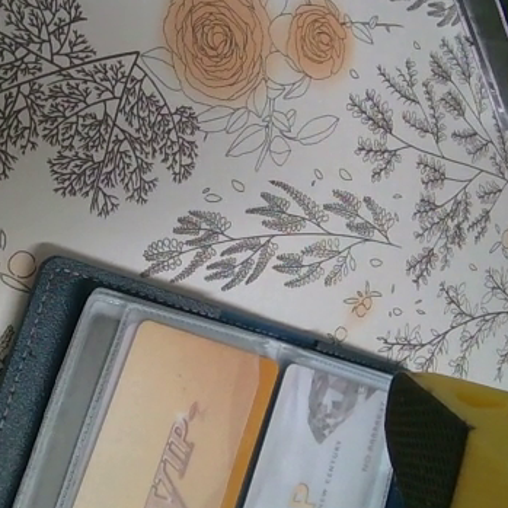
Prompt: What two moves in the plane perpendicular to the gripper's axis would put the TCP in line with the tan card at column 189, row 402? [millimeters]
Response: right: 3, then down: 53

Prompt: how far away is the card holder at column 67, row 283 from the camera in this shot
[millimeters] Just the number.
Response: 150

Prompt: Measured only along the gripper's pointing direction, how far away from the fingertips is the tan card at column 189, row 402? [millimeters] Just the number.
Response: 50

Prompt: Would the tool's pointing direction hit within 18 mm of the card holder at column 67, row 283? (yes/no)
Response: no

